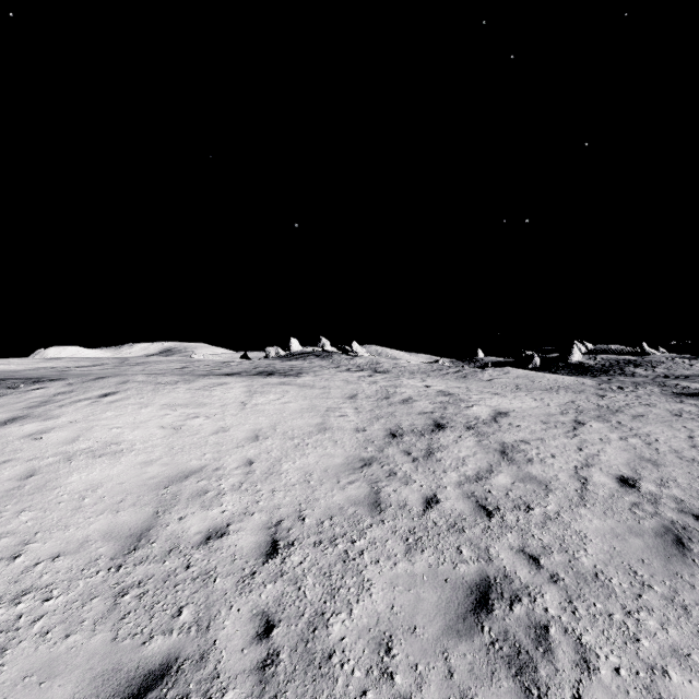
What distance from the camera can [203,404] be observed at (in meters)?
11.4

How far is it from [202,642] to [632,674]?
4745mm

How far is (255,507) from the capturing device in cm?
660

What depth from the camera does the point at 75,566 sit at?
494 cm

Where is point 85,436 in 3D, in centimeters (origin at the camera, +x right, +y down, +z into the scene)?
(-631, 208, 837)

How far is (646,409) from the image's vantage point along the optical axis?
650 inches

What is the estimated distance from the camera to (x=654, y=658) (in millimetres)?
3979

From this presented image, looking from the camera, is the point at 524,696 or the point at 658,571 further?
the point at 658,571

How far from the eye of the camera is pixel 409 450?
9.66 meters

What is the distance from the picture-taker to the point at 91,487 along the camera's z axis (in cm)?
661

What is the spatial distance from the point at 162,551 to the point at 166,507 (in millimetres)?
1085

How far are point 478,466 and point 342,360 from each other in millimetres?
29312

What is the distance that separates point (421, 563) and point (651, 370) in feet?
177

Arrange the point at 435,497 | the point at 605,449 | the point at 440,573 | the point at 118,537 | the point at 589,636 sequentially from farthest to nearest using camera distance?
the point at 605,449 > the point at 435,497 > the point at 118,537 > the point at 440,573 > the point at 589,636

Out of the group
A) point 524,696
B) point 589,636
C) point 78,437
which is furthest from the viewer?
point 78,437

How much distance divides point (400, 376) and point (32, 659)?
26.8 meters

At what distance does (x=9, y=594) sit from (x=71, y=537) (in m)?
1.00

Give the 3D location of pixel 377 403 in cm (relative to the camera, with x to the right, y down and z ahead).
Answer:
(117, 226, 1463)

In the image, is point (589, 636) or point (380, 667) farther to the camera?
point (589, 636)

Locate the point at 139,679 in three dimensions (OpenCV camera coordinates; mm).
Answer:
(-2142, 3366, 3561)

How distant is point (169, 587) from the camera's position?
4711mm

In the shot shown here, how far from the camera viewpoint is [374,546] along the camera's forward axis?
5.67 meters

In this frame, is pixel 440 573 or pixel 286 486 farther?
pixel 286 486
